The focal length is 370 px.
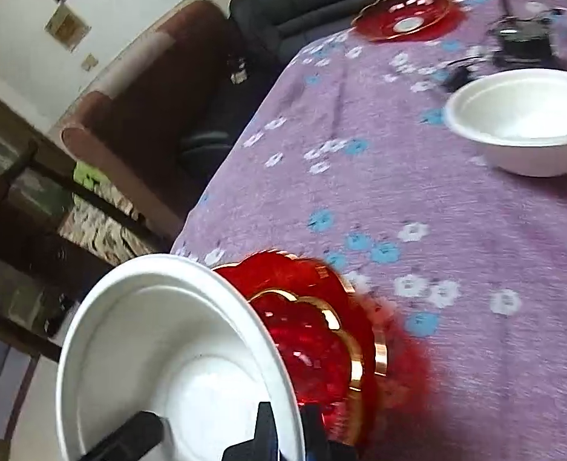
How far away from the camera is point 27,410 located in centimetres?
203.3

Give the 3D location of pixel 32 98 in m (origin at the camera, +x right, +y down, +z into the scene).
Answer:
(-2.077, -1.260, 2.510)

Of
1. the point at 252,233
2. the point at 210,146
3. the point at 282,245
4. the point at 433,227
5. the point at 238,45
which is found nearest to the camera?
the point at 433,227

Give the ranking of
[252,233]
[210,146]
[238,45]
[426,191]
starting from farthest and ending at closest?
[238,45]
[210,146]
[252,233]
[426,191]

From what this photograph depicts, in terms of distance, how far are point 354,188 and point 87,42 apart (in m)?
2.454

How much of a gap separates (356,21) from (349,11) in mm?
871

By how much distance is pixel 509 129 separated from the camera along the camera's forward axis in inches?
10.15

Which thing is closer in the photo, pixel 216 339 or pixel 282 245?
pixel 216 339

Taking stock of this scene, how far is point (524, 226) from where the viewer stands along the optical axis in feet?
0.689

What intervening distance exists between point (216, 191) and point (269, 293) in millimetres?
226

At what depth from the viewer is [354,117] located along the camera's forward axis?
1.296ft

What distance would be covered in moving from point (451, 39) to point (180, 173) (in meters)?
1.190

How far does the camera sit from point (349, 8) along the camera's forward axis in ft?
3.980

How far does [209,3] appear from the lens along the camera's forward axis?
158.6 cm

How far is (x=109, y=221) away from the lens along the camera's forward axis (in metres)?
1.793

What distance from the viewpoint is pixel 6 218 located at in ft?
2.079

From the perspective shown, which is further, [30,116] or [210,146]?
[30,116]

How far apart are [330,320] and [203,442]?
0.102m

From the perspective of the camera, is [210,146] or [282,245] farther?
[210,146]

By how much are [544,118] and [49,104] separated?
10.836 feet

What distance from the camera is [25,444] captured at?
1808mm

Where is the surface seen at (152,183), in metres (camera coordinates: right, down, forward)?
(-0.483, -0.190, 1.325)

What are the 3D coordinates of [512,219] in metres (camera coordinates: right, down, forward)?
(0.153, -0.015, 0.218)
